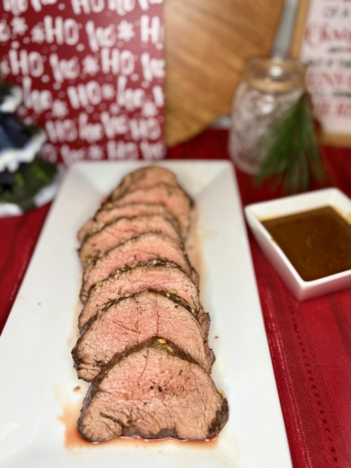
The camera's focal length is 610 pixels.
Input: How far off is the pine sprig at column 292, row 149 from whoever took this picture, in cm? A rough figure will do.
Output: 63
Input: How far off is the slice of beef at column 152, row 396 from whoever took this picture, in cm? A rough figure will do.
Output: 44
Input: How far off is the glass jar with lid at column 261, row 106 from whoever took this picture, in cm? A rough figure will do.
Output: 62
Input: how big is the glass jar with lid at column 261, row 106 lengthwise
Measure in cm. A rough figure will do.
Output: 12
